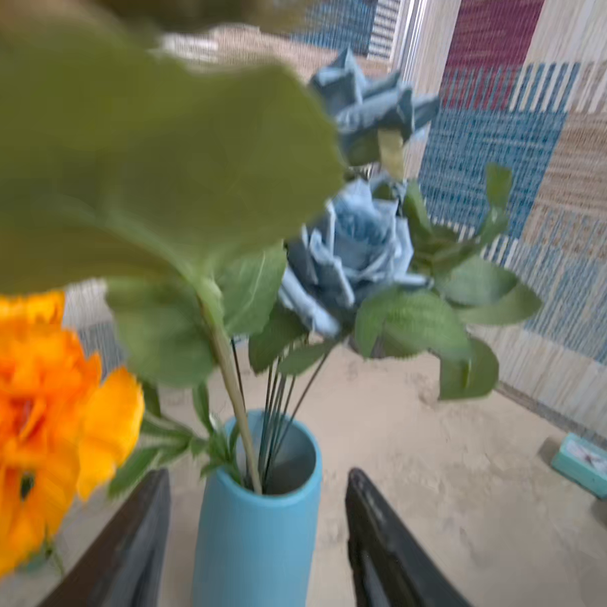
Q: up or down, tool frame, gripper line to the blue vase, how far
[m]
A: down by 0.118 m
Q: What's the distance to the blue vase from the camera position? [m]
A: 0.198 m
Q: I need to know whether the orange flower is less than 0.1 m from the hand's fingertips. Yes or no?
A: yes
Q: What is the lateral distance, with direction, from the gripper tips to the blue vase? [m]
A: right by 0.004 m
